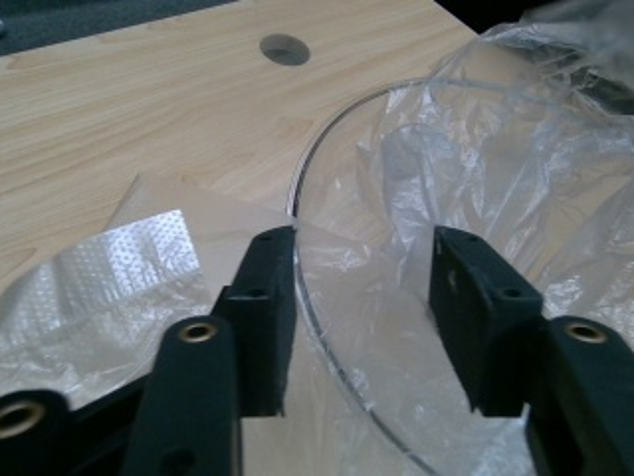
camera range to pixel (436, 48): 49cm
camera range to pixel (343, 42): 45cm
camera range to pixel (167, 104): 35cm
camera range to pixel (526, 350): 7cm
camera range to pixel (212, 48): 40cm
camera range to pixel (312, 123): 38cm
